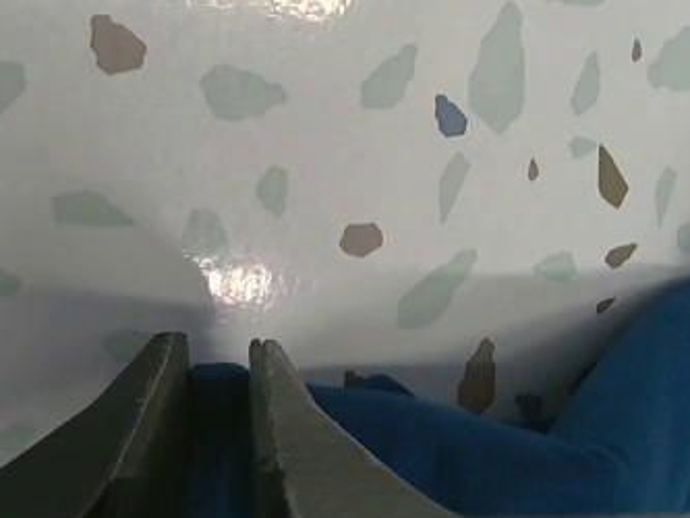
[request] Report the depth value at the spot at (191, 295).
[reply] 0.155 meters
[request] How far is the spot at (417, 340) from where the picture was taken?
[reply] 0.189 meters
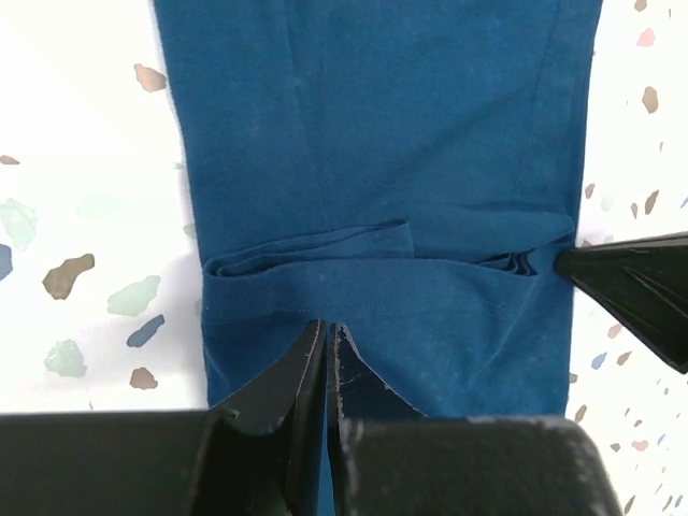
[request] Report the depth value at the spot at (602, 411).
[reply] 0.322 meters
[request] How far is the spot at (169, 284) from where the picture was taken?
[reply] 0.162 meters
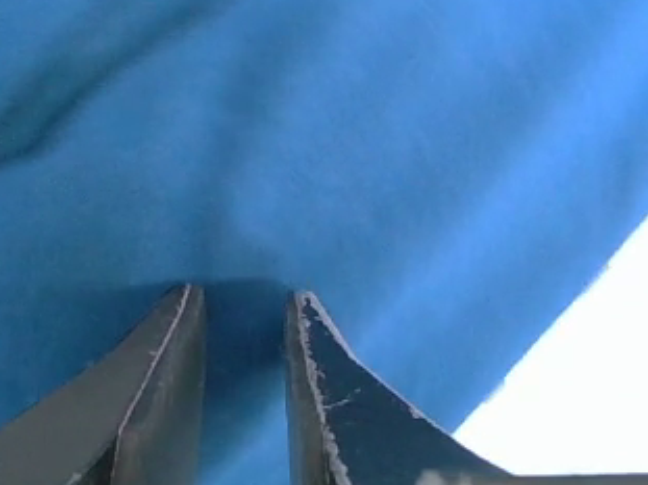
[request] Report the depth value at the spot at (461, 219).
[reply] 0.166 meters
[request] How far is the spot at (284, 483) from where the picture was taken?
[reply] 0.173 meters
